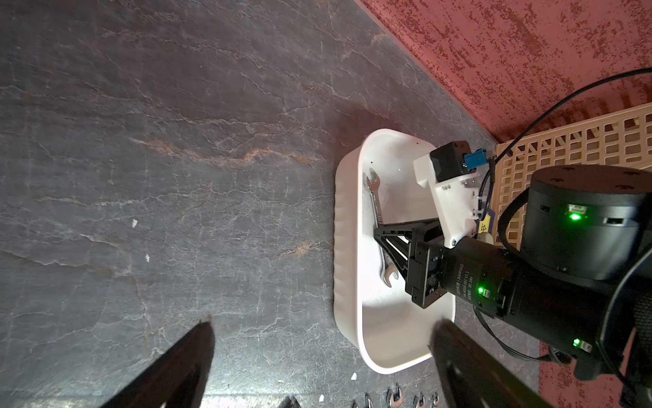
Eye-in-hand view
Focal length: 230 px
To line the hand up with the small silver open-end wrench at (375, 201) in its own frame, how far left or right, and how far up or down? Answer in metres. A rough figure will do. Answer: right: 0.08, down: 0.06
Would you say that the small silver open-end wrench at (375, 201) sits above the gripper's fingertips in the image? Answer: yes
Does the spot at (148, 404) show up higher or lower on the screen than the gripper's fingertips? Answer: lower
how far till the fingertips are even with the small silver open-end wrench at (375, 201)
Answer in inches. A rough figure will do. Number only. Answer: 9
